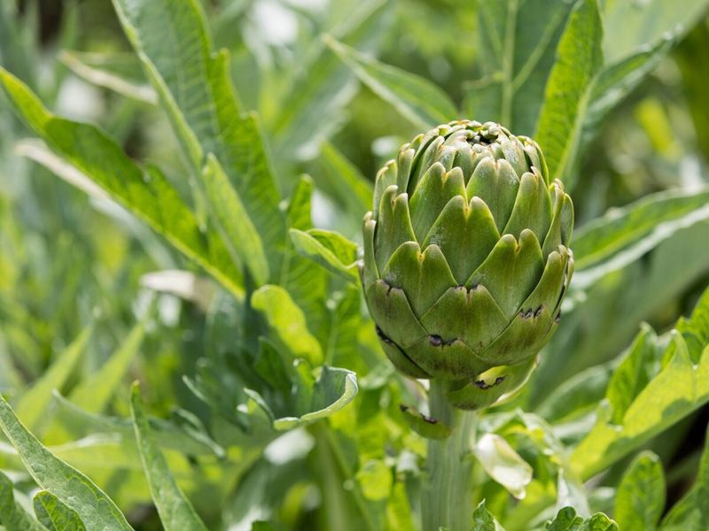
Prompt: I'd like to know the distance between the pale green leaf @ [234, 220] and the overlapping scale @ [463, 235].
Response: 160 mm

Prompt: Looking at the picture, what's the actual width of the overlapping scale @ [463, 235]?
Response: 32 mm

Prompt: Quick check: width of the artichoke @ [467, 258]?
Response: 79 mm

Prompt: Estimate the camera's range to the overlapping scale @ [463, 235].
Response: 561 mm

